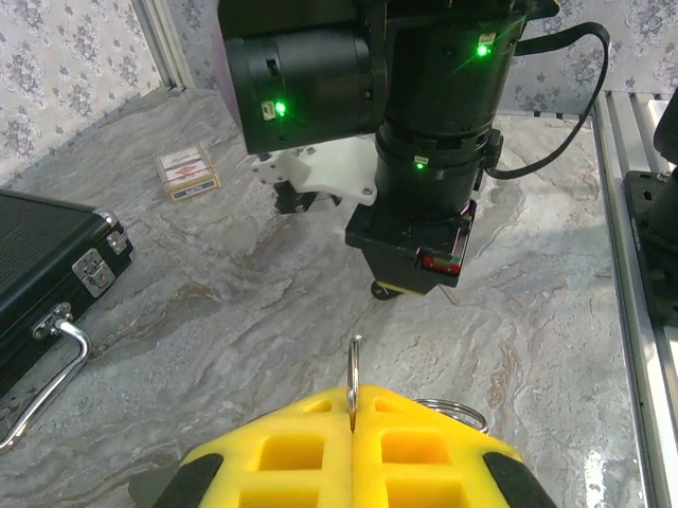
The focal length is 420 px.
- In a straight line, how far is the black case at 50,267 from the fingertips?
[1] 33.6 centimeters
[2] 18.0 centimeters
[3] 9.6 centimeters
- [1] 33.6 centimeters
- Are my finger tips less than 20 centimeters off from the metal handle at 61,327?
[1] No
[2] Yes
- [1] No
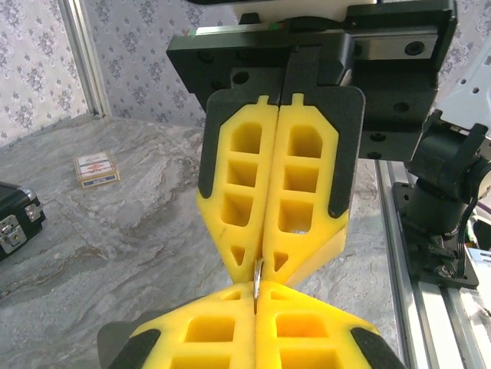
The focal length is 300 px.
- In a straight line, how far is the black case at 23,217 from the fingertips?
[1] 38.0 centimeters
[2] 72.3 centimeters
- [1] 38.0 centimeters
